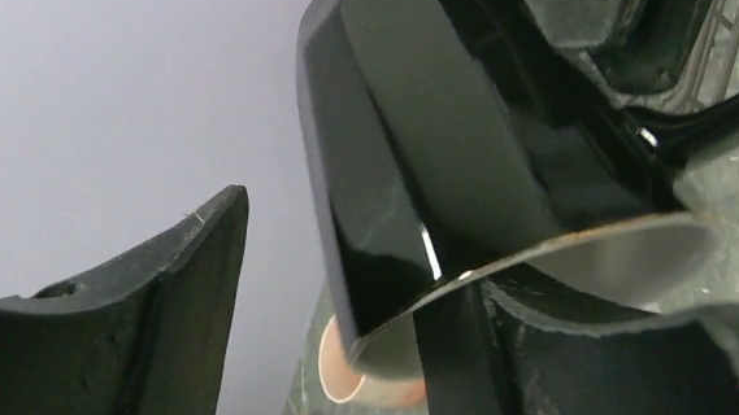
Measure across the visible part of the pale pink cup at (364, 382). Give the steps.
Physical size: about 9.9 cm
Endpoints: (318, 348), (400, 408)
Size in the image = sqrt((400 - 318)^2 + (408 - 348)^2) = 102 px
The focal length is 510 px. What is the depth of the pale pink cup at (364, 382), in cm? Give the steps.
Distance = focal length * physical size / size in the image = 510 * 9.9 / 102 = 49.5 cm
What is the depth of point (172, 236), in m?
0.105
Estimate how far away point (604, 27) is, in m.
0.101
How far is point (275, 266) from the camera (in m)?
0.706
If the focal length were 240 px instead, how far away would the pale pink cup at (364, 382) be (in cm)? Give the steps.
Distance = focal length * physical size / size in the image = 240 * 9.9 / 102 = 23.3 cm
